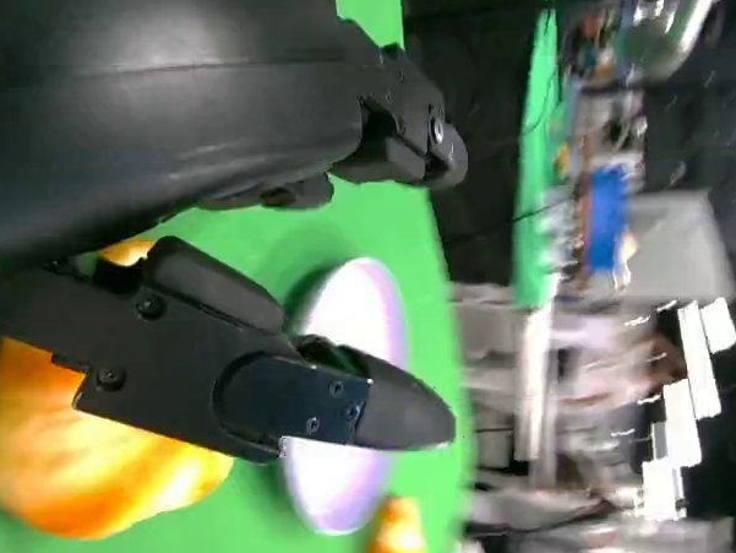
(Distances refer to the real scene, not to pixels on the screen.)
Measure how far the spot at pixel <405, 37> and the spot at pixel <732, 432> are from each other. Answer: That's roughly 162.1 in.
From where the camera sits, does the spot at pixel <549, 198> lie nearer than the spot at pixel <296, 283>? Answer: no
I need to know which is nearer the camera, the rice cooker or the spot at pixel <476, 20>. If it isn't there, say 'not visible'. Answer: not visible
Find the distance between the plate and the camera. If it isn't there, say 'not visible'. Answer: I'd say 14.9 in.
